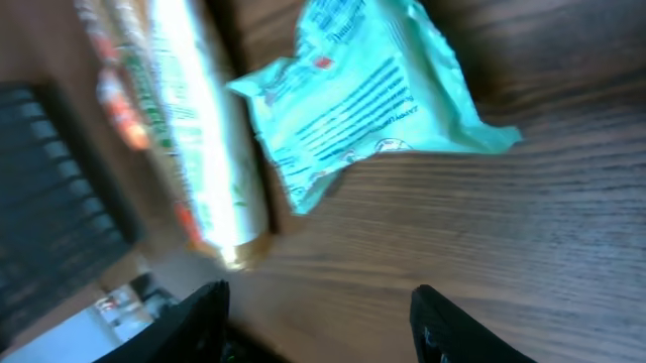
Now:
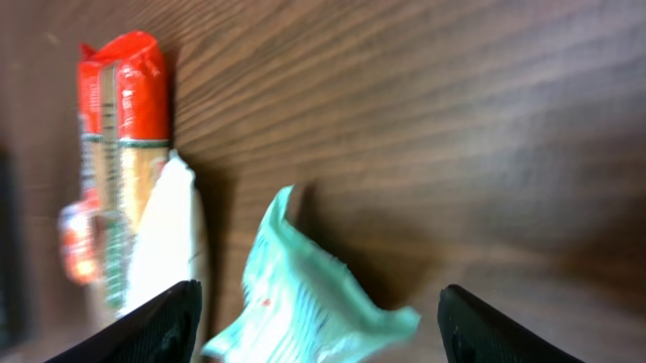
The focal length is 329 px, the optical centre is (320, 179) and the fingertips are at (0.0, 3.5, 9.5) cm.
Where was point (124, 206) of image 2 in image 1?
[130, 30]
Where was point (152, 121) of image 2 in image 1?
out of view
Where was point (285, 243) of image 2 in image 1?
out of view
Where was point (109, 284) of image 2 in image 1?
[156, 129]
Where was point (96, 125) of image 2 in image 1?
out of view
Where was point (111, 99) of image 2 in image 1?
out of view
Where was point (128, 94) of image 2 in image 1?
out of view
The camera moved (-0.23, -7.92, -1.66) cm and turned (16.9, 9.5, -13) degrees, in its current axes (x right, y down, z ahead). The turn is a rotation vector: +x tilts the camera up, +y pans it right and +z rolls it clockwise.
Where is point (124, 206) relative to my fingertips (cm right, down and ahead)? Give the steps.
Same point in image 1: (130, 30)
Lens distortion: small
Without the rotation = (130, 30) rotated by (-16.9, -9.5, 13) degrees = (104, 83)
Shift in y = 83 - 206 = -123 px
Pixels from centre = 83 - 179 = -96 px
Depth = (focal length * move down - pixels from centre * move ahead) / shift = (329 * (-7.92) - (-96) * (-1.66)) / (-123) = (-2605.68 - 159.36) / (-123) = -2765.04 / (-123) = 22.5 cm
Right of the camera = (x - centre x) * depth / focal length = (124 - 320) * 22.5 / 329 = -13.4 cm
Down from the camera = (y - centre y) * depth / focal length = (206 - 179) * 22.5 / 329 = 1.8 cm
Offset = (right, down, depth) - fingertips = (-13.4, 1.8, 22.5) - (0.0, 3.5, 9.5) = (-13.4, -1.7, 13.0) cm
Between the fingers? no
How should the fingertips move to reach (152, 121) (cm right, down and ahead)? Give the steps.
Same point in image 1: out of view, so can't triangulate
Depth ~ 21.7 cm
Right of the camera = (x - centre x) * depth / focal length = (152 - 320) * 21.7 / 329 = -11.1 cm
Down from the camera = (y - centre y) * depth / focal length = (121 - 179) * 21.7 / 329 = -3.8 cm
Offset = (right, down, depth) - fingertips = (-11.1, -3.8, 21.7) - (0.0, 3.5, 9.5) = (-11.1, -7.3, 12.2) cm
Between the fingers? no
